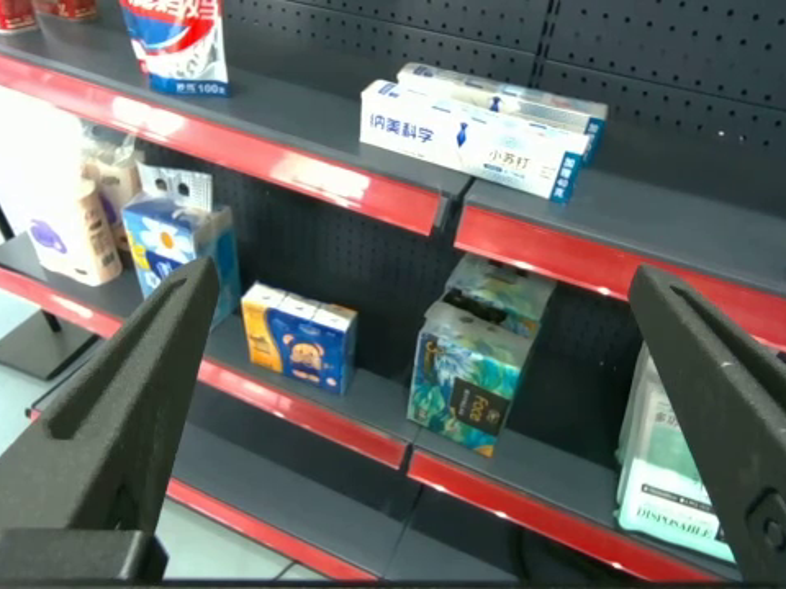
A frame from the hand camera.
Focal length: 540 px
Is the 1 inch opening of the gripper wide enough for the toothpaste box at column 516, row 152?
No.
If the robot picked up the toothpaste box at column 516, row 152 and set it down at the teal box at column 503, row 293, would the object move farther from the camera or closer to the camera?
Farther.
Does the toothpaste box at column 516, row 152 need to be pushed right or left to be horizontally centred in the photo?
Left.
